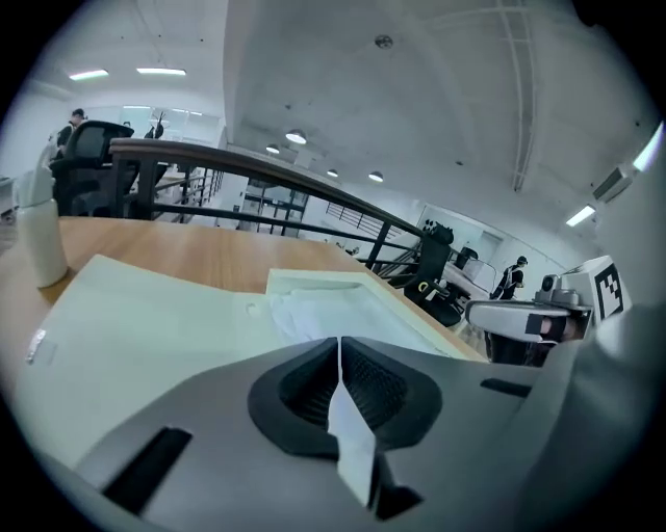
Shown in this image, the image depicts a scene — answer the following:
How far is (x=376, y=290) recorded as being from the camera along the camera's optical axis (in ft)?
1.08

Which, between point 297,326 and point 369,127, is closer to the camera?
point 297,326

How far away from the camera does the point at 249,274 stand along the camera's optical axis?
312mm

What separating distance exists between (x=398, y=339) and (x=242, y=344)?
239 mm

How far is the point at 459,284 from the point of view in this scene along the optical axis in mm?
1516

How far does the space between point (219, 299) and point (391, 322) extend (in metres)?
0.30

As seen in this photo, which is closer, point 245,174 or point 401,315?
point 401,315

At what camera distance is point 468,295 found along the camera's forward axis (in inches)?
55.58

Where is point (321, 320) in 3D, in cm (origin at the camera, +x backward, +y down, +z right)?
(-25.9, 9.6, -2.4)

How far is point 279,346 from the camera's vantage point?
18.9 cm

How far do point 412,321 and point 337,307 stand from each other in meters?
0.15

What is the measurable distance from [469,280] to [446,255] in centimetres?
43.6

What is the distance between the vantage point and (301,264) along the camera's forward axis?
0.45 metres

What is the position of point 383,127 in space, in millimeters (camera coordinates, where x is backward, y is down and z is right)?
(-3251, -3601, 1254)

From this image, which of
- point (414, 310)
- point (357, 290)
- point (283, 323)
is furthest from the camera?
point (414, 310)

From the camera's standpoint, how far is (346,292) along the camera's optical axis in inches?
13.63

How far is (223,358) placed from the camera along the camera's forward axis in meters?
0.14
